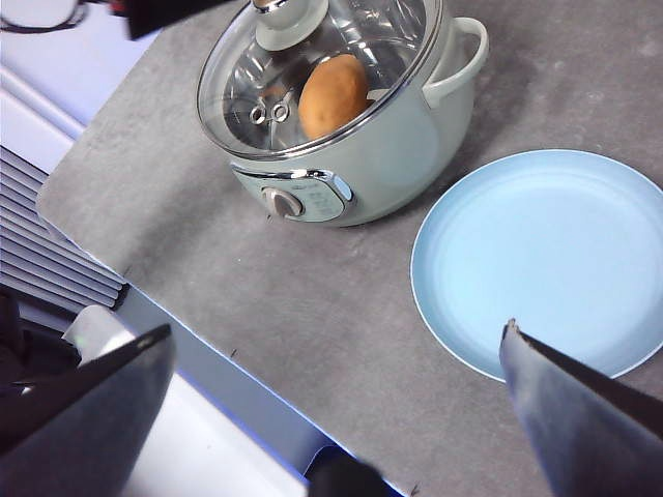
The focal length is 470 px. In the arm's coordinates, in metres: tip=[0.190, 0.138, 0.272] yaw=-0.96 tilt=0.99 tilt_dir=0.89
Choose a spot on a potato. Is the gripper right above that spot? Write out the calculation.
Potato: at (333, 98)
Spot straight below the gripper: (473, 462)
Offset right in the image ≈ -0.067 m
Offset up in the image ≈ 0.293 m
Image right, in the arm's axes = (cos(yaw), sin(yaw)) = (cos(-0.96), sin(-0.96)) = (0.574, -0.819)
Image up, in the arm's axes = (-sin(yaw), cos(yaw)) = (0.819, 0.574)
Move = offset right × image right + offset up × image up = -0.067 × (0.574, -0.819) + 0.293 × (0.819, 0.574) = (0.202, 0.223) m
New position = tip + move = (0.190, 0.138) + (0.202, 0.223) = (0.392, 0.361) m
Length of the move = √(0.202² + 0.223²) = 0.301 m
Lined up (within 0.02 m)? 0.301 ≥ 0.02, so no
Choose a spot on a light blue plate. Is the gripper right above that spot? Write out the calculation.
Light blue plate: at (544, 238)
Spot straight below the gripper: (473, 462)
Offset right in the image ≈ 0.083 m
Offset up in the image ≈ 0.163 m
Image right, in the arm's axes = (cos(yaw), sin(yaw)) = (cos(-0.96), sin(-0.96)) = (0.574, -0.819)
Image up, in the arm's axes = (-sin(yaw), cos(yaw)) = (0.819, 0.574)
Move = offset right × image right + offset up × image up = 0.083 × (0.574, -0.819) + 0.163 × (0.819, 0.574) = (0.181, 0.026) m
New position = tip + move = (0.190, 0.138) + (0.181, 0.026) = (0.371, 0.164) m
Length of the move = √(0.181² + 0.026²) = 0.183 m
Lined up (within 0.02 m)? 0.183 ≥ 0.02, so no
